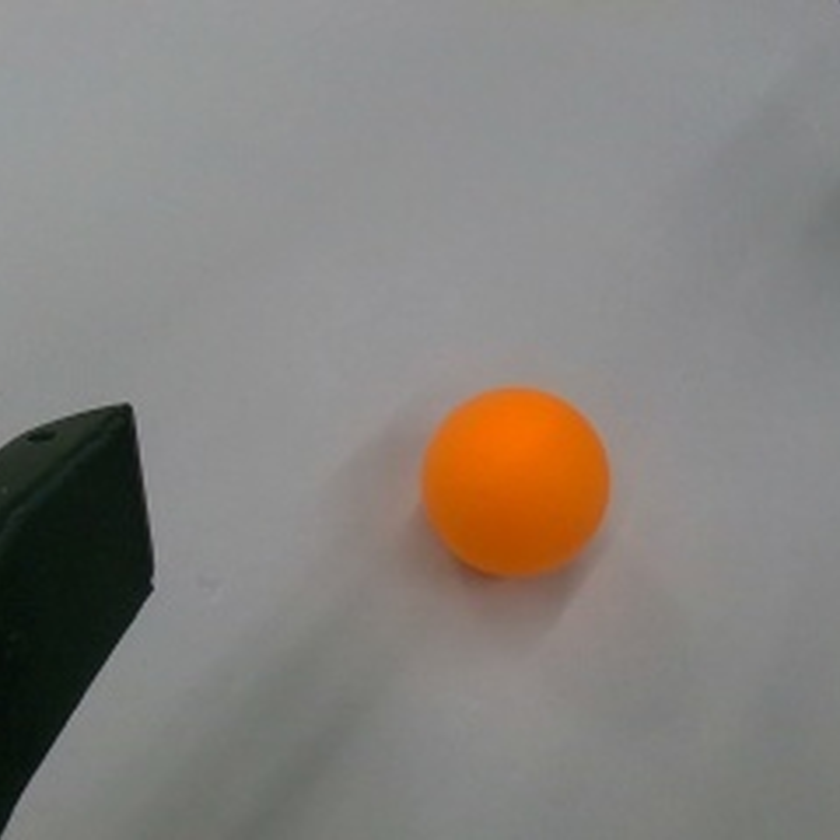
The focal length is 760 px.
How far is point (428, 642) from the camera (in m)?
0.160
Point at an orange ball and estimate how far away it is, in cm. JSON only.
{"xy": [516, 477], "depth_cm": 14.8}
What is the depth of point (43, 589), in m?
0.070
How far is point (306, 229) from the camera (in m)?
0.221
